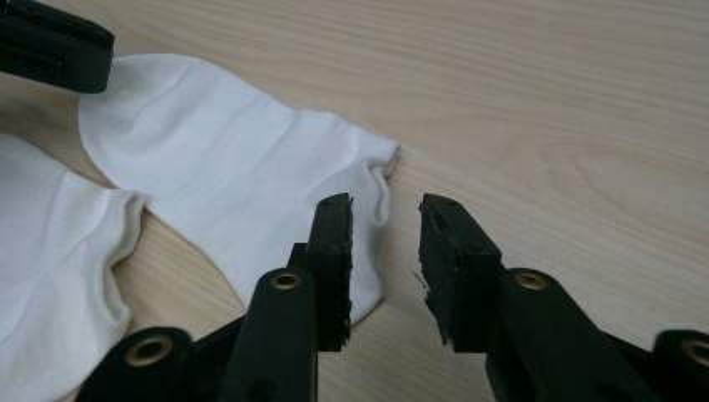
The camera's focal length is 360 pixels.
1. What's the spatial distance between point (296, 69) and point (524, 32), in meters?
Approximately 0.126 m.
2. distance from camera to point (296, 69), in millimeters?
Approximately 202 mm.
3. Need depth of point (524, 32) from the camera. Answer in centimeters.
Approximately 19.7 cm.
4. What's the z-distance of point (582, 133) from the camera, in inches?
Approximately 6.2 in.
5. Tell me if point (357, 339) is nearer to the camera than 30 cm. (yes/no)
Yes.
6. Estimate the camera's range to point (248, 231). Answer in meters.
Approximately 0.145 m.
